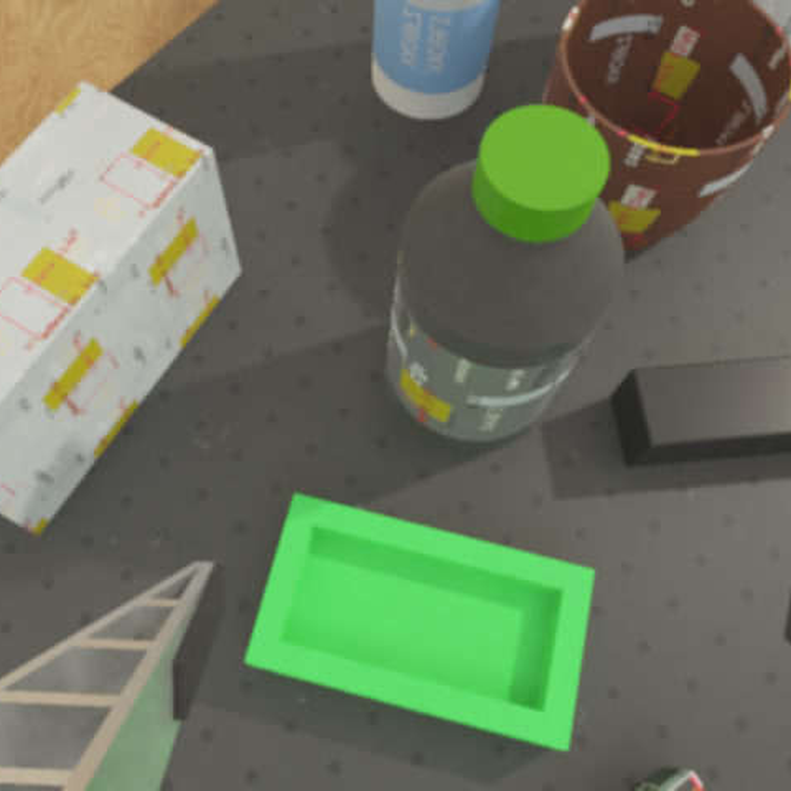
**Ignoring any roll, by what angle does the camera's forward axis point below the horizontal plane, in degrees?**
about 68°

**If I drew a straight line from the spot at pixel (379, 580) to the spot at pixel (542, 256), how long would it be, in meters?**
about 0.126 m

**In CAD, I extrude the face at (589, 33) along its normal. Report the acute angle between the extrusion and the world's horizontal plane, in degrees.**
about 2°

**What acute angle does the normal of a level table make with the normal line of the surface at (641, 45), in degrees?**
about 85°

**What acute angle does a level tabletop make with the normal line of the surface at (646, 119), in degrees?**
about 17°

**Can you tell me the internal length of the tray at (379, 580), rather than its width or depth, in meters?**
about 0.084 m

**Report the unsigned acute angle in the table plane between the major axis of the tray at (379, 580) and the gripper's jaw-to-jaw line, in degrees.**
about 12°

